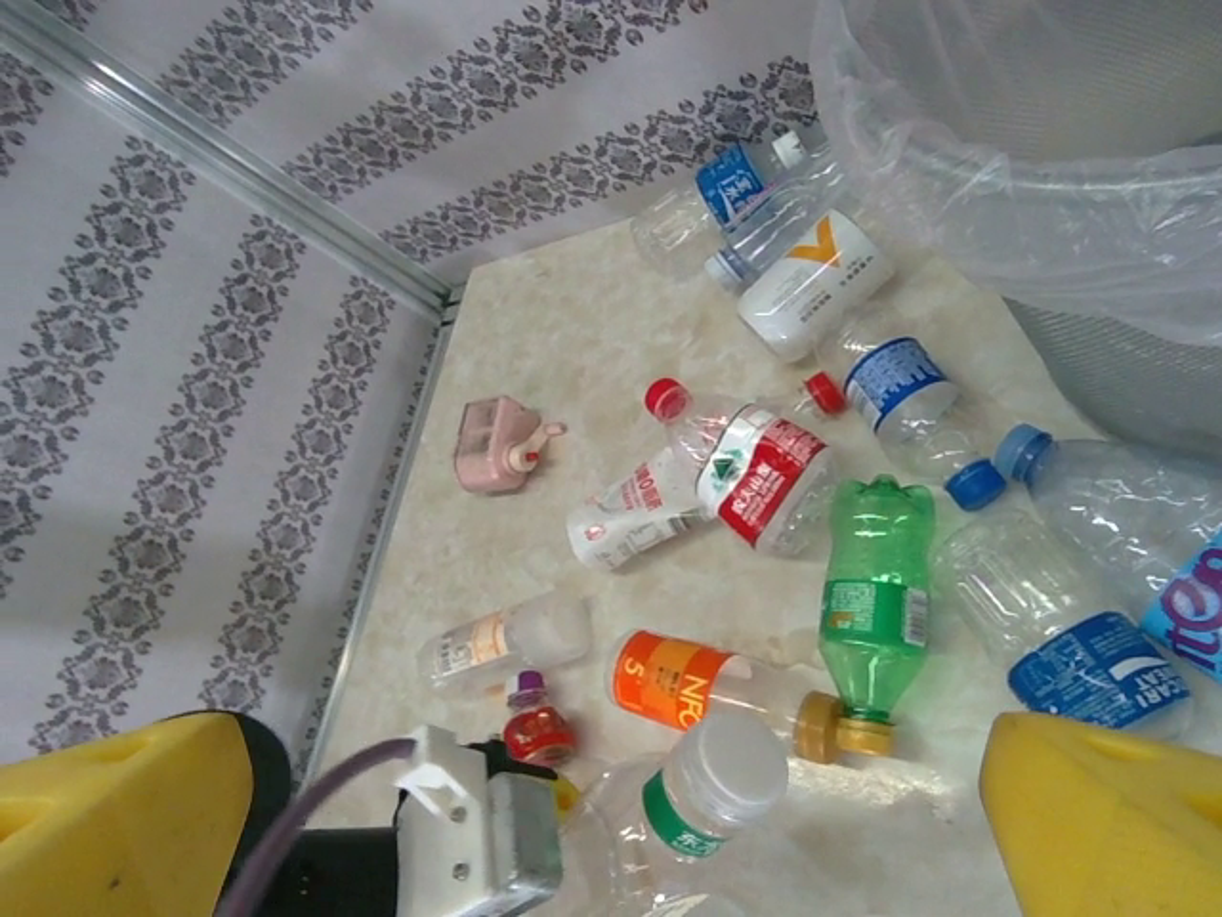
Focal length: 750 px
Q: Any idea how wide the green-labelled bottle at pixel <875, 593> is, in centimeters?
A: 6 centimeters
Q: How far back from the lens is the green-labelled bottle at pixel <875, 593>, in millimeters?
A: 426 millimeters
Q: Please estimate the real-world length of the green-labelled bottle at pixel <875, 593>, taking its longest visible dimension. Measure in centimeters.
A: 16 centimeters
